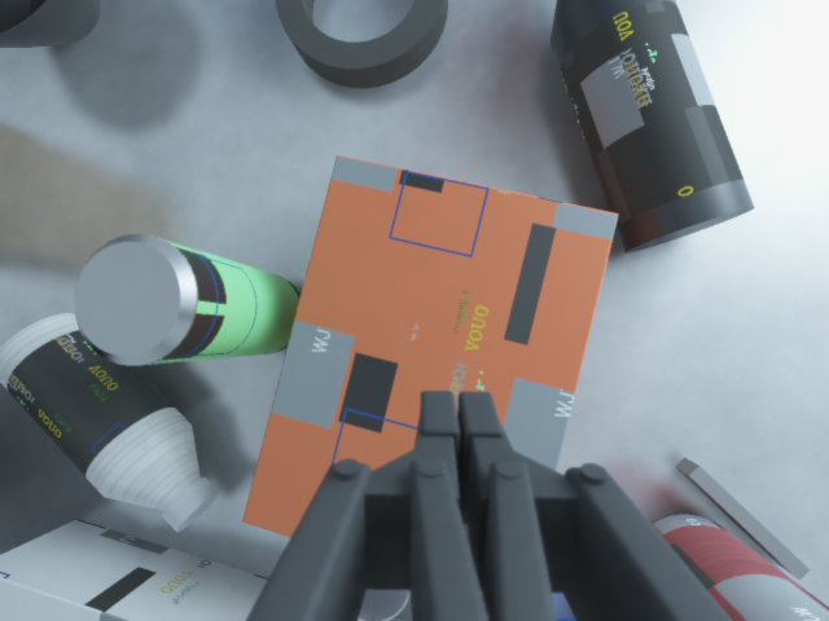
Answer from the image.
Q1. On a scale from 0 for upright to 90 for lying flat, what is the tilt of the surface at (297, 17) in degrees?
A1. 89 degrees

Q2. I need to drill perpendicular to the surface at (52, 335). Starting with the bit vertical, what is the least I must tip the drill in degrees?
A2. 47 degrees

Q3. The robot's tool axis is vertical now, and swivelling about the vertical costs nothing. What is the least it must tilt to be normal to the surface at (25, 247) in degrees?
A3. 0 degrees

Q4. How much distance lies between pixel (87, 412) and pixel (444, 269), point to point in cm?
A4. 21.6 cm

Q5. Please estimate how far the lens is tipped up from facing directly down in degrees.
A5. 7 degrees

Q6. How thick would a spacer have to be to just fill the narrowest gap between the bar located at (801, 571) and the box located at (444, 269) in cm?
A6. 8.2 cm

